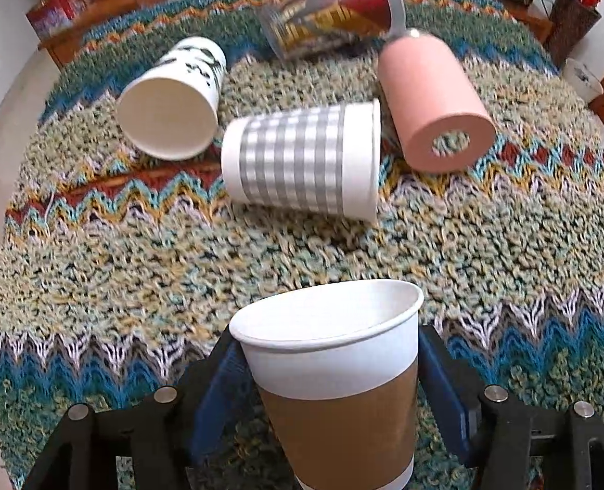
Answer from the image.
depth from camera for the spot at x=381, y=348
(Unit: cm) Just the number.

8.2

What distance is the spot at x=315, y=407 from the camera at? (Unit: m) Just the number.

0.084

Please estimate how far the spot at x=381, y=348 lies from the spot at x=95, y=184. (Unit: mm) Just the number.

258

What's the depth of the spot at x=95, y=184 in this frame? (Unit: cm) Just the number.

22.8

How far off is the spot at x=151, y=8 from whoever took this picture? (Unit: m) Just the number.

0.338

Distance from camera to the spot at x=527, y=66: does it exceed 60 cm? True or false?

false

